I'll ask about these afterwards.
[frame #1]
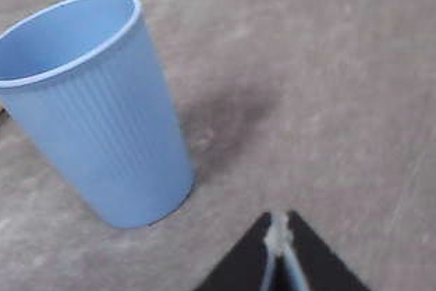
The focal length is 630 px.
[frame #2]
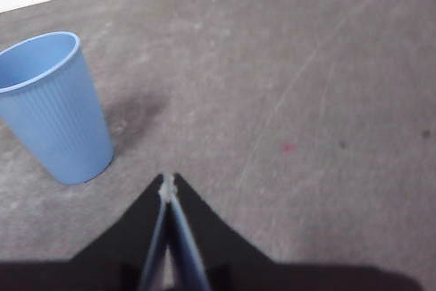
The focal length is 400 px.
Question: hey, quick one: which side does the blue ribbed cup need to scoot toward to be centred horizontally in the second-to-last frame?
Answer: right

